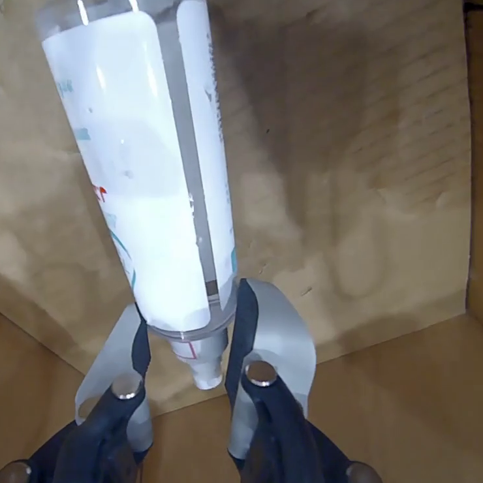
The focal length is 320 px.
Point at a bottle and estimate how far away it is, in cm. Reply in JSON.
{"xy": [126, 46], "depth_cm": 5.6}
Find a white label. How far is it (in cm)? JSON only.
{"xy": [106, 67], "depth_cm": 5.8}
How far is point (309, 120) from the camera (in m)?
0.10
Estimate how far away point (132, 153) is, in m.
0.07
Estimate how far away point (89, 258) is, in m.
0.14
